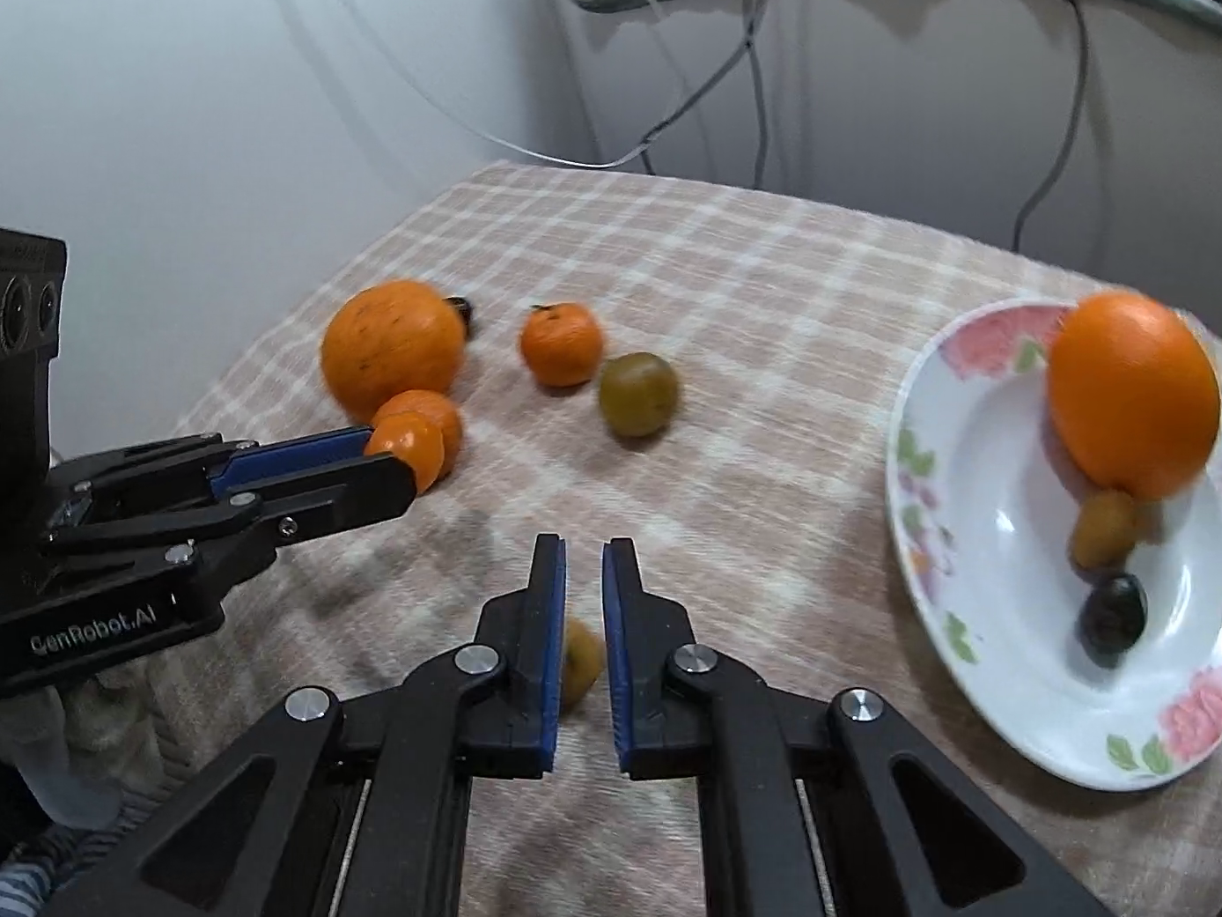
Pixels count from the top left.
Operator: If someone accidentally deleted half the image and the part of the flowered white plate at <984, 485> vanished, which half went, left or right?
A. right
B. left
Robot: A. right
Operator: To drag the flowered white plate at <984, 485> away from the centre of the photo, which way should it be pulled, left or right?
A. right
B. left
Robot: A. right
